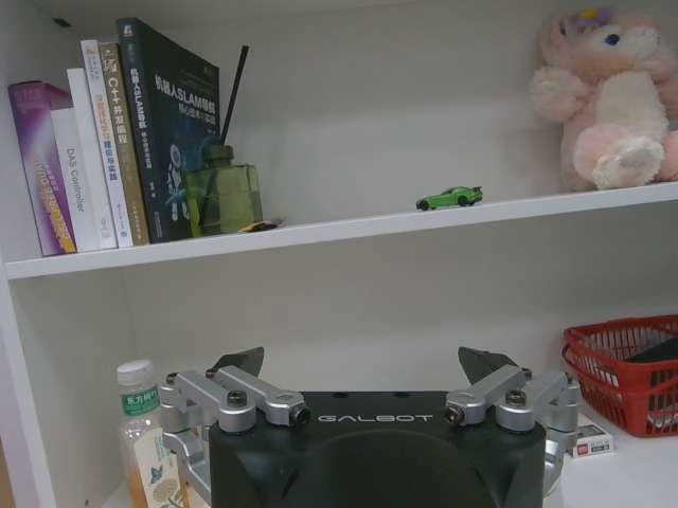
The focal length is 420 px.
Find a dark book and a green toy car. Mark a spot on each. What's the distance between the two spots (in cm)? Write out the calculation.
Dark book: pixel (173, 85), depth ~ 53.7 cm
Green toy car: pixel (458, 196), depth ~ 50.4 cm
Gap across the image ~ 39.0 cm
Depth gap = 53.7 - 50.4 = 3.3 cm
Total distance = sqrt(gap across the image**2 + depth gap**2) = sqrt(39.0**2 + 3.3**2) = 39.1 cm
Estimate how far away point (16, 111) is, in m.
0.483
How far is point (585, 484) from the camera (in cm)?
49.7
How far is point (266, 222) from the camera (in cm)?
50.3
